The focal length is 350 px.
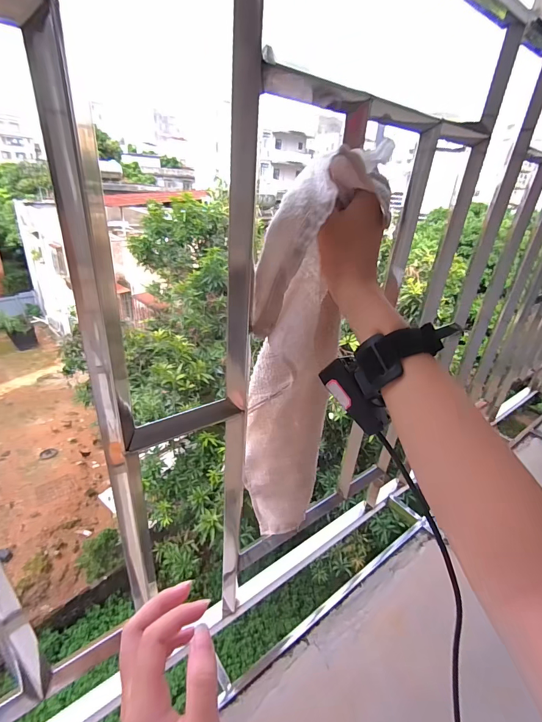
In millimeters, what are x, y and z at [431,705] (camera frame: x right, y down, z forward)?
(190, 407, 413)

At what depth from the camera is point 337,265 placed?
0.276m

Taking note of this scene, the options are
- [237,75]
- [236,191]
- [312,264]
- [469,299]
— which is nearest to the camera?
[237,75]

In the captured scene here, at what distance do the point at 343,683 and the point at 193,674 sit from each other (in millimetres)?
339

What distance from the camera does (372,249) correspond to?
275 millimetres

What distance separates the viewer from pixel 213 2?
1.251ft

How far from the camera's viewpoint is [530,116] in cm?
42.9

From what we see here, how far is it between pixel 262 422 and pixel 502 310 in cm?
58.3

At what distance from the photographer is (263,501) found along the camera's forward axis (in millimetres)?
473

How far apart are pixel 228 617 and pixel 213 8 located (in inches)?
29.63

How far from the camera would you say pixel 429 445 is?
23.5 centimetres

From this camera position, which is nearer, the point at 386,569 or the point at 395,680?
the point at 395,680

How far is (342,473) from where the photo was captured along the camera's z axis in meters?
0.550

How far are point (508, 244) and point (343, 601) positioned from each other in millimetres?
614

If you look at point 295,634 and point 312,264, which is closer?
point 312,264

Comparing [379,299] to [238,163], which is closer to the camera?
[238,163]

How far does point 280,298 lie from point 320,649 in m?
0.465

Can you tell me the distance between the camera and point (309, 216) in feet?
0.843

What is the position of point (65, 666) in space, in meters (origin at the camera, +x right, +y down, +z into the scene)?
(-0.203, 0.302, 0.345)

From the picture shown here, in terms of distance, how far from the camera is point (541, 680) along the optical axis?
175mm

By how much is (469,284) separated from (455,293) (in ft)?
0.072

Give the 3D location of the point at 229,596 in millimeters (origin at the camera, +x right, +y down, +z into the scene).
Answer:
(-58, 329, 488)

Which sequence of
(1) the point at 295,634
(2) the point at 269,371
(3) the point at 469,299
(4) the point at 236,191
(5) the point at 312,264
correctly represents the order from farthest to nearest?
1. (3) the point at 469,299
2. (1) the point at 295,634
3. (2) the point at 269,371
4. (5) the point at 312,264
5. (4) the point at 236,191
